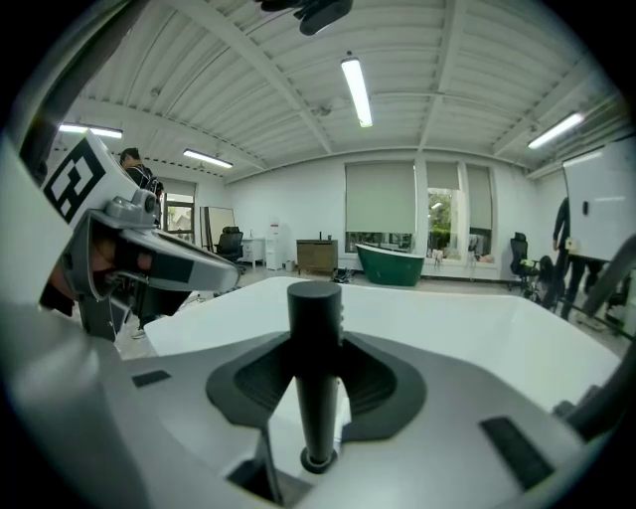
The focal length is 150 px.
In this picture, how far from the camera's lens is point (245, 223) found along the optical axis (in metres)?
4.236

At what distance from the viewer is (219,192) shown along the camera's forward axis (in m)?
4.030

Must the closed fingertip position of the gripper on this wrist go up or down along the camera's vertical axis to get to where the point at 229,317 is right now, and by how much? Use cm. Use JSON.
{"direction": "down", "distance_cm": 17.2}

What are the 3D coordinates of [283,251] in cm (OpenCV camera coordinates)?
(-88.8, -15.0, 371.1)

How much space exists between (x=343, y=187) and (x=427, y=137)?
1.960m

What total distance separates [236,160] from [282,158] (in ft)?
4.095

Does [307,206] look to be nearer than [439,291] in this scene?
No

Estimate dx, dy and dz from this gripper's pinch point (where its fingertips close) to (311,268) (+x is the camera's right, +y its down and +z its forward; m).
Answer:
(-0.143, 0.190, 2.913)

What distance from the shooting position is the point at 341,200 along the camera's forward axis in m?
3.214

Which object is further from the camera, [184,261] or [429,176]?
[429,176]

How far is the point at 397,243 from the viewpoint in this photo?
3039 millimetres

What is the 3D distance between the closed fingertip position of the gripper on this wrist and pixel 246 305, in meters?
0.576

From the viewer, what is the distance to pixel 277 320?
539mm

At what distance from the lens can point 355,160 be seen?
9.683 feet

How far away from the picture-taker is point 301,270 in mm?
3338

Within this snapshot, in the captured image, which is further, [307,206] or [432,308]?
[307,206]

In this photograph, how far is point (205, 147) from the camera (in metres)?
2.325

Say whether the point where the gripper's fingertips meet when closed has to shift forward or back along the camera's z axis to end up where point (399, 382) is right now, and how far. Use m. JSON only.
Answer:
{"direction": "back", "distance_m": 0.051}

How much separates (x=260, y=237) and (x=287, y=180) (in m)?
1.714

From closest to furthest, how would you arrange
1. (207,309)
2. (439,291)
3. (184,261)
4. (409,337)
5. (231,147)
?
(184,261) → (207,309) → (409,337) → (439,291) → (231,147)

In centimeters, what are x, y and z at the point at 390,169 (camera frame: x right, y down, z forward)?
(153.3, -188.8, 278.6)

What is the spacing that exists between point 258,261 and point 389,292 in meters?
3.960

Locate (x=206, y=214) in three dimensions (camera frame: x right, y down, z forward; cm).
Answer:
(-320.1, -121.6, 358.5)

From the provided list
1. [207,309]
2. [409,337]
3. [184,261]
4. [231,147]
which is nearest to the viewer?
[184,261]

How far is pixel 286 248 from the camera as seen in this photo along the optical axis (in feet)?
12.608

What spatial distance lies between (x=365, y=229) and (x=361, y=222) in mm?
178

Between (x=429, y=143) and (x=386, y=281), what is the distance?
2.848 metres
